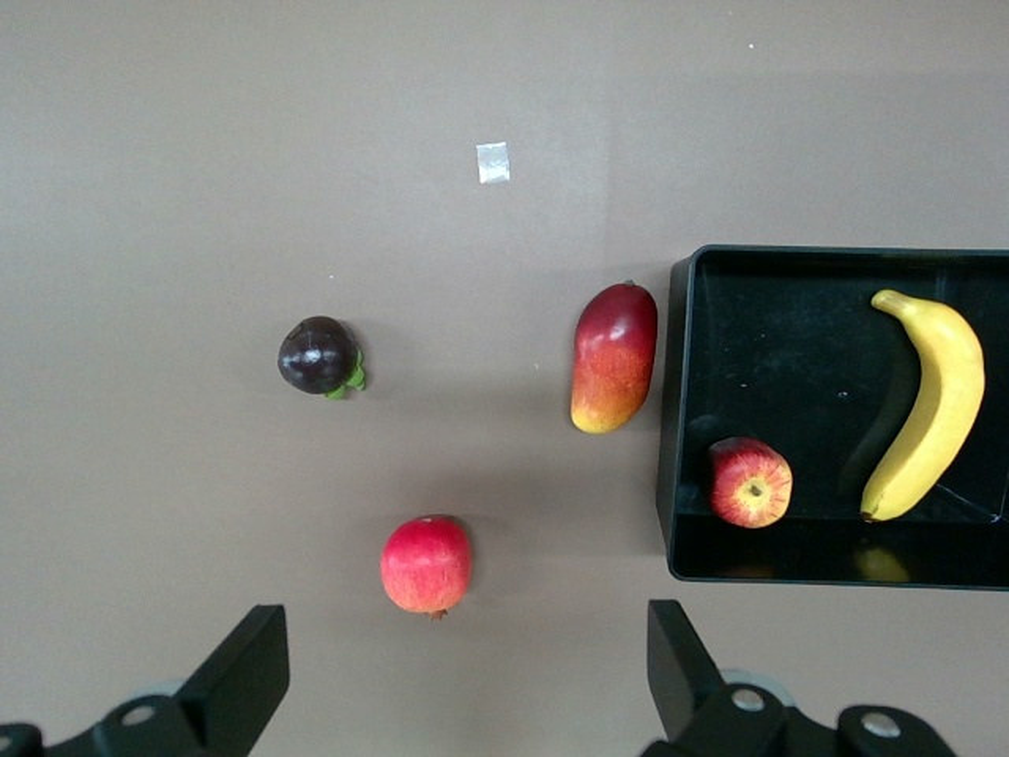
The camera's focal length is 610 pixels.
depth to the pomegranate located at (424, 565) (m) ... 0.487
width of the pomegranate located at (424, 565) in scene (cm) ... 7.5
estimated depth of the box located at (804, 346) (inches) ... 19.8
